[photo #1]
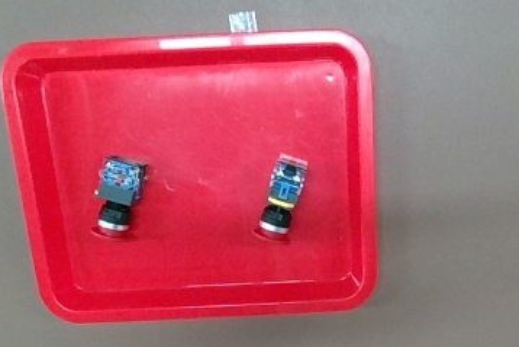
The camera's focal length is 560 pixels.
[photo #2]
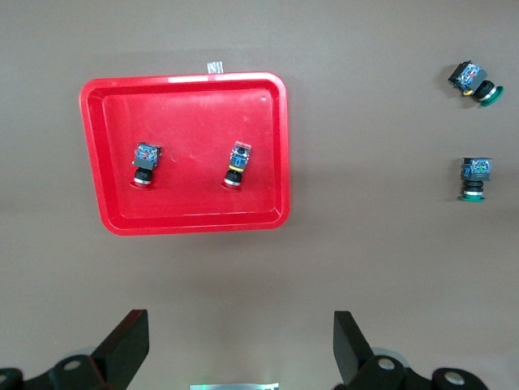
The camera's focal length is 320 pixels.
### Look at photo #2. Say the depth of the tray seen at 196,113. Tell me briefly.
It's roughly 0.531 m from the lens.

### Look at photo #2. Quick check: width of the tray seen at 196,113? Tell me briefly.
My estimate is 0.333 m.

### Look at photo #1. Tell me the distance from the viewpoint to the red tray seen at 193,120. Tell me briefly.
About 0.534 m.

